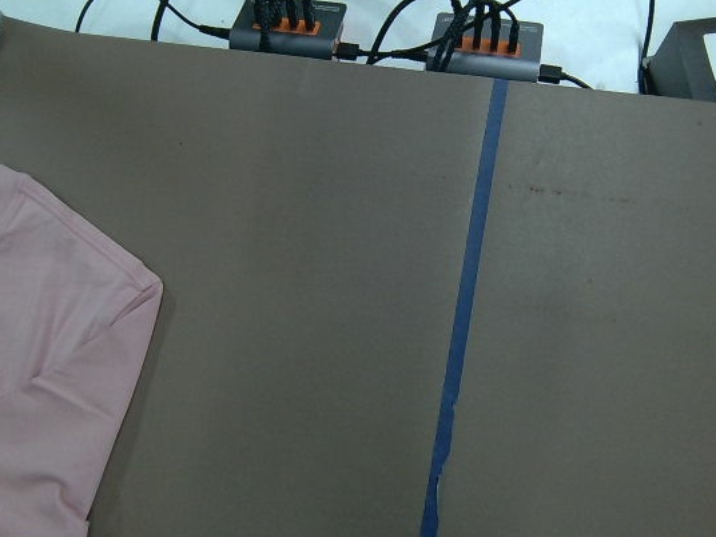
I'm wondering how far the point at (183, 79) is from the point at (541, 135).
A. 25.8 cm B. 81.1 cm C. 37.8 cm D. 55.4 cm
A. 25.8 cm

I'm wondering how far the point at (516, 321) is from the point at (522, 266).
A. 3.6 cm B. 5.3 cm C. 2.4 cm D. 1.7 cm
A. 3.6 cm

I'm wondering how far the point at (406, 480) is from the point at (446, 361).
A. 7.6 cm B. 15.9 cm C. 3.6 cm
A. 7.6 cm

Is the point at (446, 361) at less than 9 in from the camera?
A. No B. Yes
A. No

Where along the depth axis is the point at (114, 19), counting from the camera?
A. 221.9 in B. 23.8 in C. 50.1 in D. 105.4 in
B. 23.8 in

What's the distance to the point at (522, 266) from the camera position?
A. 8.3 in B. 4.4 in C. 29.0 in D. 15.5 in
D. 15.5 in

